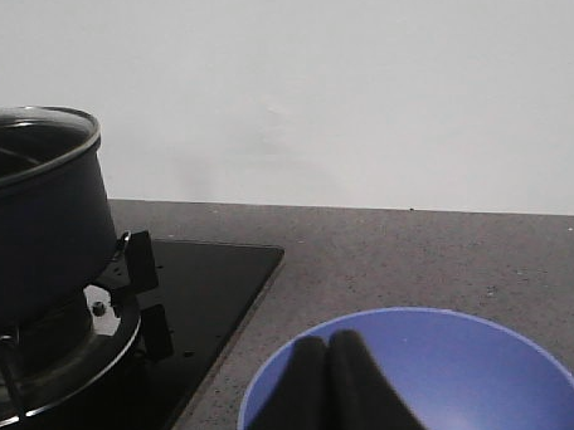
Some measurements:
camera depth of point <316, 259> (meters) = 0.541
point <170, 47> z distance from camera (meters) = 0.623
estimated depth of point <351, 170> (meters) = 0.622
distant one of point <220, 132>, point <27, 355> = point <220, 132>
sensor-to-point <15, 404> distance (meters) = 0.379
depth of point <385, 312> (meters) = 0.328
